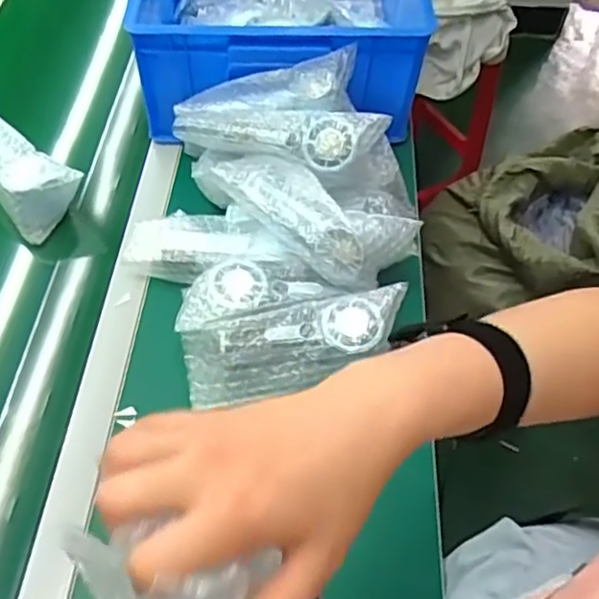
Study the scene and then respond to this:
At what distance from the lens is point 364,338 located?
0.58 metres

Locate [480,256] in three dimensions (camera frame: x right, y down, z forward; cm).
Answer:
(30.2, -7.2, 107.4)

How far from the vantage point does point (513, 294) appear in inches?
41.71

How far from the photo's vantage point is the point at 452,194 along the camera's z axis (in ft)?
3.99

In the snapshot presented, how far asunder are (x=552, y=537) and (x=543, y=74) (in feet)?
6.53

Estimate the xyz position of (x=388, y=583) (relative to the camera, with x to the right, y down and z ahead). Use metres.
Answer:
(0.071, 0.229, 0.515)

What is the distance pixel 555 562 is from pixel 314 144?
1.406 ft

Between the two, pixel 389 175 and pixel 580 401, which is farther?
pixel 389 175

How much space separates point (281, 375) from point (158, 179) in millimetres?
339

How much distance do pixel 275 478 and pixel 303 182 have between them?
0.42 m

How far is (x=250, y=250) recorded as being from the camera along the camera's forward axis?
2.122ft

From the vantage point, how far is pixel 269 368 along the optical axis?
593 millimetres

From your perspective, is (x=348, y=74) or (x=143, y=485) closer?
(x=143, y=485)

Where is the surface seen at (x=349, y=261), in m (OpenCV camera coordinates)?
(0.047, -0.036, 0.600)

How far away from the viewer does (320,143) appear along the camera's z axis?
64.6 cm

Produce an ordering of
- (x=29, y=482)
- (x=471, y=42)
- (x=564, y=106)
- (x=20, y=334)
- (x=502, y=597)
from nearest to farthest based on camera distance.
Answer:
1. (x=502, y=597)
2. (x=29, y=482)
3. (x=20, y=334)
4. (x=471, y=42)
5. (x=564, y=106)

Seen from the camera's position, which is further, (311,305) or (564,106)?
(564,106)

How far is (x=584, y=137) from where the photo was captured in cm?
120.0

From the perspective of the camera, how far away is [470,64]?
4.102 ft

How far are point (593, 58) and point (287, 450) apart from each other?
2367 millimetres

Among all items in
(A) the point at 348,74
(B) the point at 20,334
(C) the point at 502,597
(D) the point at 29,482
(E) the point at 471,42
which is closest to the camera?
(C) the point at 502,597

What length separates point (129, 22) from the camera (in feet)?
2.28

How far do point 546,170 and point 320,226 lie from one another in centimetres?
66.6
